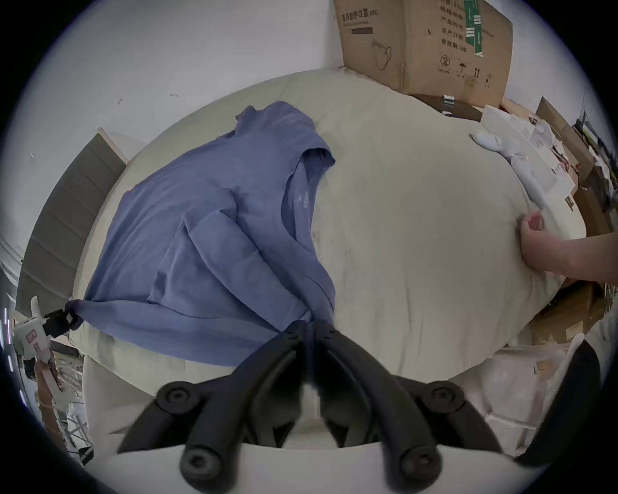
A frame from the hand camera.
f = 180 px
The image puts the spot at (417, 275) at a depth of 0.15 m.
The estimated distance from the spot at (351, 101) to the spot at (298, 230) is 0.39 m.
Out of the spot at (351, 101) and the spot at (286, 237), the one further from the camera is the spot at (351, 101).
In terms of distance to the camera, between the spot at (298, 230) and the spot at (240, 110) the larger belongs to the spot at (240, 110).
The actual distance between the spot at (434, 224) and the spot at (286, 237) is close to 0.16 m.
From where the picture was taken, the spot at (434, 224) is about 0.17 m away.
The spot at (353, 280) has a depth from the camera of 0.16 m.
